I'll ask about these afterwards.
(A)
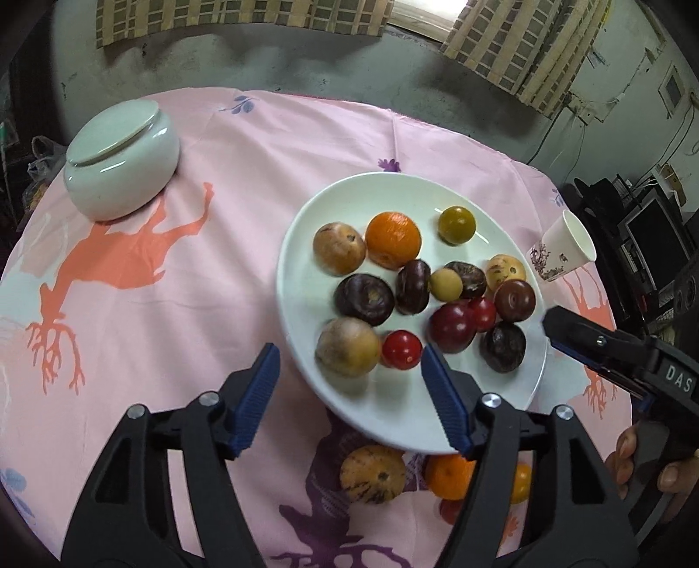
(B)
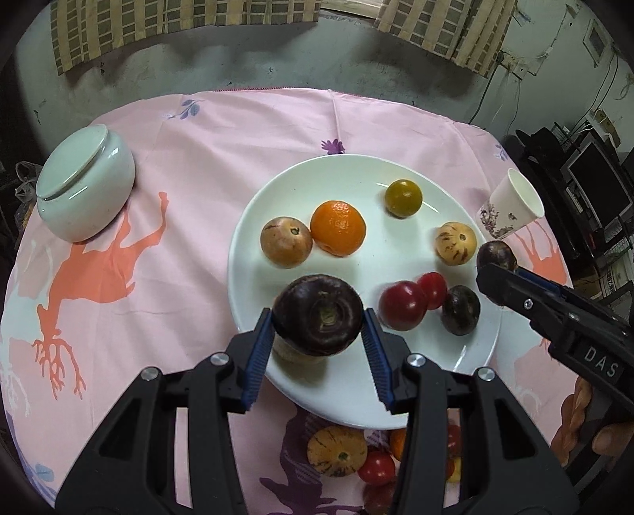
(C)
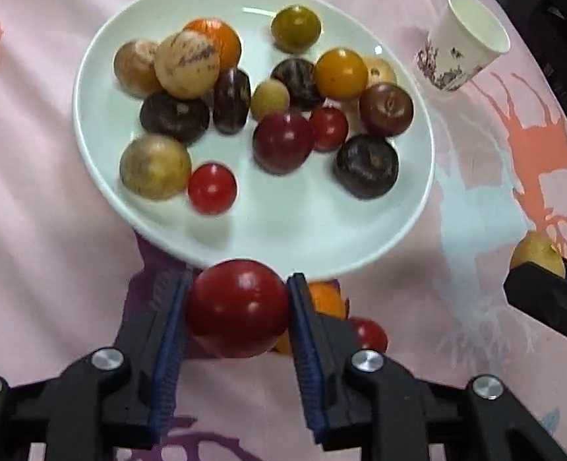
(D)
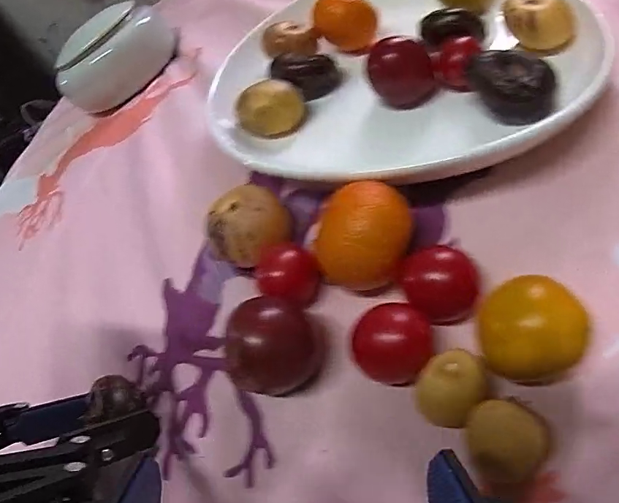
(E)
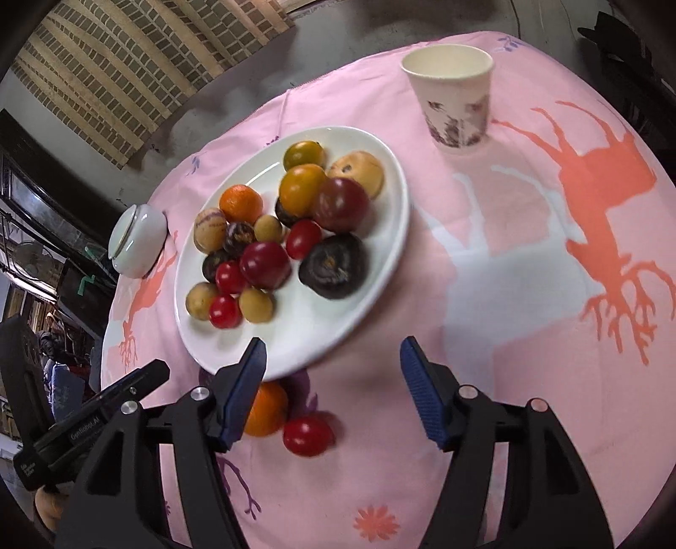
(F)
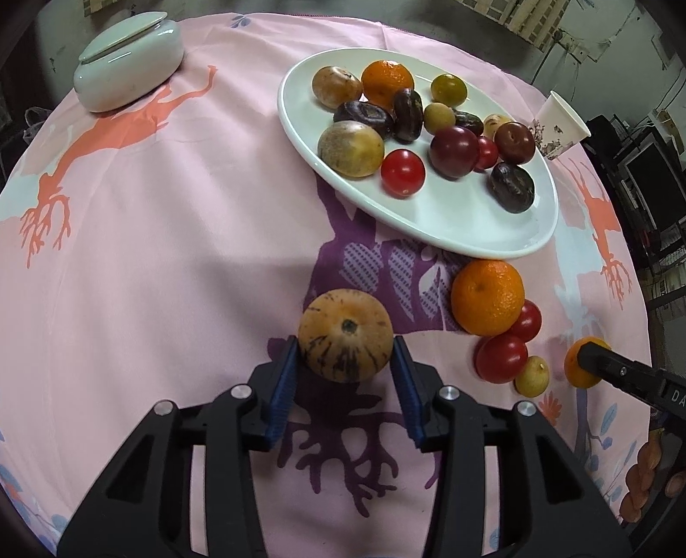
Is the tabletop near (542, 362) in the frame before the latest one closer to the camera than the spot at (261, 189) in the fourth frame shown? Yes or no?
yes
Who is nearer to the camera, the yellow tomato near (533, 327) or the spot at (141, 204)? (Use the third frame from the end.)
the yellow tomato near (533, 327)
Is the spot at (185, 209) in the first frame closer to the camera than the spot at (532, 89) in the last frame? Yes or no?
yes
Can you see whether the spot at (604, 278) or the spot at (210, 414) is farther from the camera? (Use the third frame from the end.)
the spot at (210, 414)
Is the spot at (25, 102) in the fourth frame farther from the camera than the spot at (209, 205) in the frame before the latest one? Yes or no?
yes
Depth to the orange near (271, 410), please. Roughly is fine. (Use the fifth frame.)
15 cm
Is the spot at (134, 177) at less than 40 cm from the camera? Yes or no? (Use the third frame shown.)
yes
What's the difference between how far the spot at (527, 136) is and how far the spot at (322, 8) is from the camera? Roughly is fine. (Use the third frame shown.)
5 cm
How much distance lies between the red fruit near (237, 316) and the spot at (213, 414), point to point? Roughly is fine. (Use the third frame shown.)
13 cm
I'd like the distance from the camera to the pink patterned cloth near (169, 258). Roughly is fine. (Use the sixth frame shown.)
13 cm
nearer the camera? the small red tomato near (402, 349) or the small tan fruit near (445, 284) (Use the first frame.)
the small red tomato
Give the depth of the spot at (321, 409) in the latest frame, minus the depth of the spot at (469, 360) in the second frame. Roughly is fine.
-5 cm
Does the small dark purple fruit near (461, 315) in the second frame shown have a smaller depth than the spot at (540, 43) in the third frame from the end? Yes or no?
yes
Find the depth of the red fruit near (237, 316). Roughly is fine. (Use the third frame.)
11 cm
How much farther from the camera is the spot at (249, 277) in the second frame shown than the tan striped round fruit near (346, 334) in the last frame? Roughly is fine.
8 cm
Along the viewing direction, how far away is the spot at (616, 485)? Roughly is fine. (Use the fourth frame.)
11 cm
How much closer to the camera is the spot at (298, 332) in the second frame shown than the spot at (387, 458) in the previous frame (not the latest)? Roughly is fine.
3 cm
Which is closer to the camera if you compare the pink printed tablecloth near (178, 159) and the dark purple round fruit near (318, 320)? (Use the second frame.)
the dark purple round fruit
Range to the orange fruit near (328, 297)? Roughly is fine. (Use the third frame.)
21 cm
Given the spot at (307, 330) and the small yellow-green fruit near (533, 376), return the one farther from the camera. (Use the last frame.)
the small yellow-green fruit near (533, 376)
